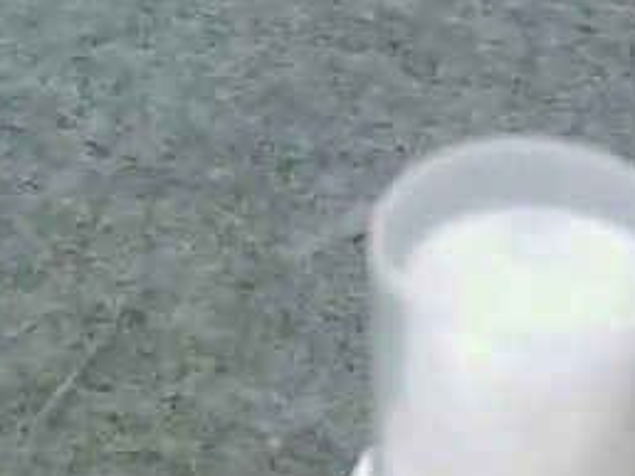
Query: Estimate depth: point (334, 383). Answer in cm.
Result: Its depth is about 24 centimeters.
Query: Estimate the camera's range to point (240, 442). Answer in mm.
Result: Point (240, 442) sits about 236 millimeters away.
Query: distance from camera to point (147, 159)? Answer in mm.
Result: 290 millimeters or so.
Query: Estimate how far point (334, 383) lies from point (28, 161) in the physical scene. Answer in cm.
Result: The distance is about 10 centimeters.
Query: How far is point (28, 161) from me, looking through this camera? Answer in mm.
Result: Roughly 291 millimeters.
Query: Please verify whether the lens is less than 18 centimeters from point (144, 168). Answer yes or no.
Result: no
